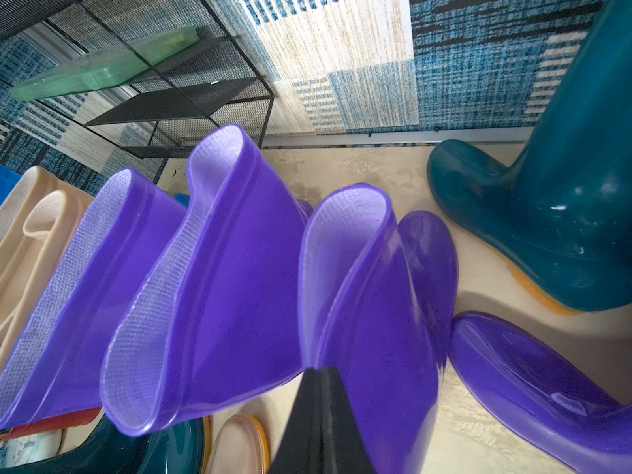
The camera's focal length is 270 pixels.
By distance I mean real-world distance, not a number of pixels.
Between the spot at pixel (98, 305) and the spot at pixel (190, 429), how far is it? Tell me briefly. My estimate is 27.3 centimetres.
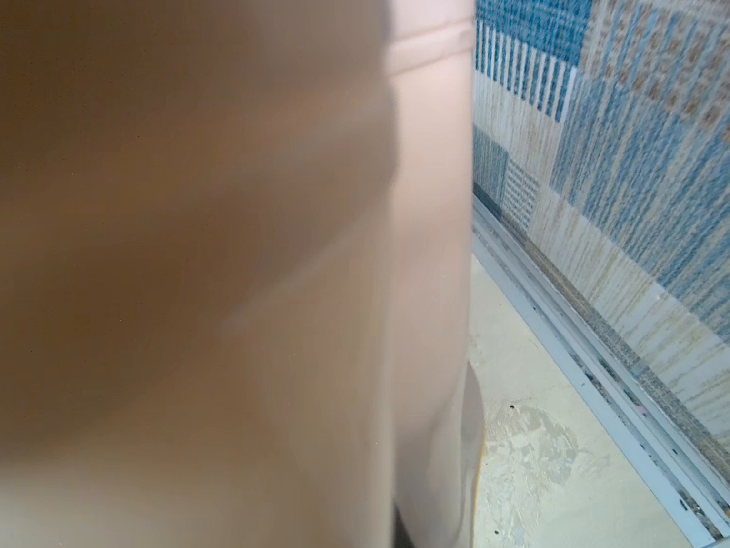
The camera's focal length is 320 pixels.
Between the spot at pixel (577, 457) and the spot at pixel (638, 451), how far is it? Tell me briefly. My estimate is 6.3 centimetres.
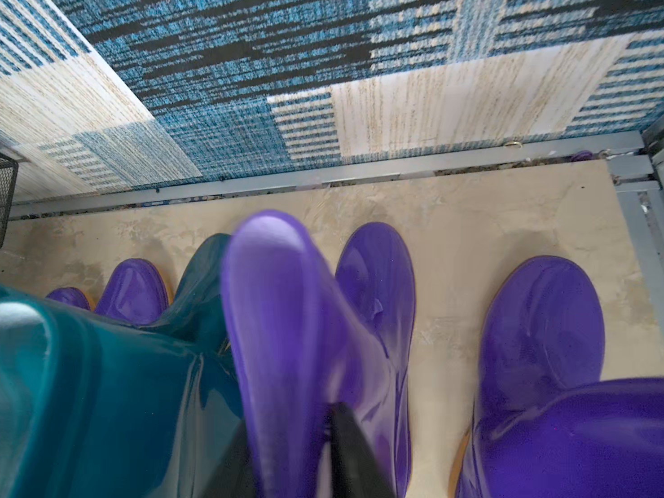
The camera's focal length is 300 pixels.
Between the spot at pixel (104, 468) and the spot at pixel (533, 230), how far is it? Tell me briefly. My estimate is 39.2 centimetres.
